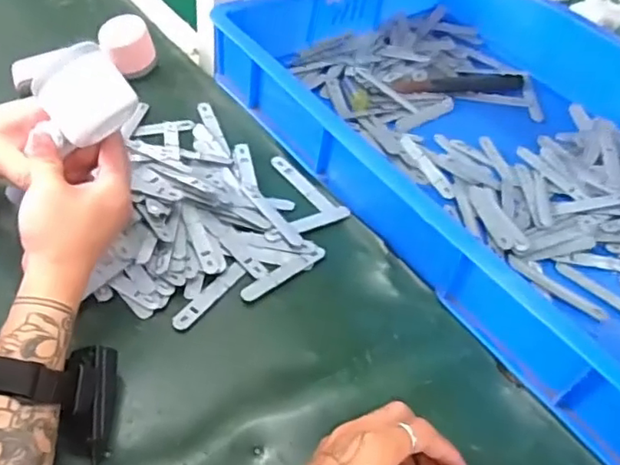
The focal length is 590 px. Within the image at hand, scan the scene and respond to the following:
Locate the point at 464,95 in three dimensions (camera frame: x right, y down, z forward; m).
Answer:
(0.187, -0.168, 0.753)

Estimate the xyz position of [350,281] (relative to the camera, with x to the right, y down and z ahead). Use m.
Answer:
(0.035, 0.046, 0.544)

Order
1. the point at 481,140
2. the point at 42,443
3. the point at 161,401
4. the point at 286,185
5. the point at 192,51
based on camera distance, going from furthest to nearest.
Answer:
1. the point at 192,51
2. the point at 481,140
3. the point at 286,185
4. the point at 161,401
5. the point at 42,443

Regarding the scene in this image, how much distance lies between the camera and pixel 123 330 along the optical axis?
0.490 m

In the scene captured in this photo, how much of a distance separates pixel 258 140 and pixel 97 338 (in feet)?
0.928

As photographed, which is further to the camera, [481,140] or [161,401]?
[481,140]

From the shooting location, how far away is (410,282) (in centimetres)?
55.0

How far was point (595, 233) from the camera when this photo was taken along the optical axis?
0.620m

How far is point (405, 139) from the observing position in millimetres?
675

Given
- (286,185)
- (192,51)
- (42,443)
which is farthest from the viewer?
(192,51)

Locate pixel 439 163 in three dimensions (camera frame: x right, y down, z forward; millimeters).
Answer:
(137, -74, 654)

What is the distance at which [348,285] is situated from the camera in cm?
54.3

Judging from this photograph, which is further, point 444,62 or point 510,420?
point 444,62

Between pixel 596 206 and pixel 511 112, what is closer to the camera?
pixel 596 206

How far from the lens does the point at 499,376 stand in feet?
1.627

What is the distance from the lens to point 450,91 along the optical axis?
0.751m

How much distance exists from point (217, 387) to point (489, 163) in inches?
15.23

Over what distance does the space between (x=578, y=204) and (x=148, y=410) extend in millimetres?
473

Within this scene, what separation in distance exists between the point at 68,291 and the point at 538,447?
37.1 cm

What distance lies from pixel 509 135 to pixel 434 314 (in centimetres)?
27.6

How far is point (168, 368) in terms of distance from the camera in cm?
47.7

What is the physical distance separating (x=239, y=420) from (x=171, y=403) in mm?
57

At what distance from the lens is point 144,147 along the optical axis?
596mm
